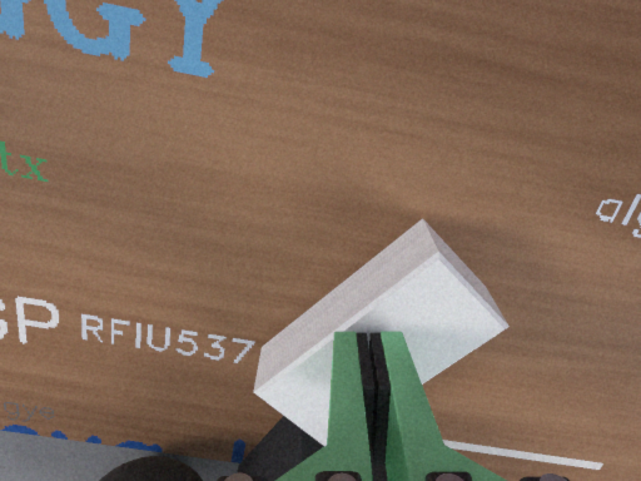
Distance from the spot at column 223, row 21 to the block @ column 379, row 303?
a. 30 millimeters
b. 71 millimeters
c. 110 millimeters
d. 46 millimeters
b

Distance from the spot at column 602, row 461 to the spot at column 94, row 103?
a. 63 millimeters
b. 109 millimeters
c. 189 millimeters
c

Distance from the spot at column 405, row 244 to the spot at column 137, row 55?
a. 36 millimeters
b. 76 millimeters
b

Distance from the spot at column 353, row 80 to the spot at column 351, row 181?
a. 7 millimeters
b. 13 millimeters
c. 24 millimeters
c

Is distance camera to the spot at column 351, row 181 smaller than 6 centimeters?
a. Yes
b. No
b

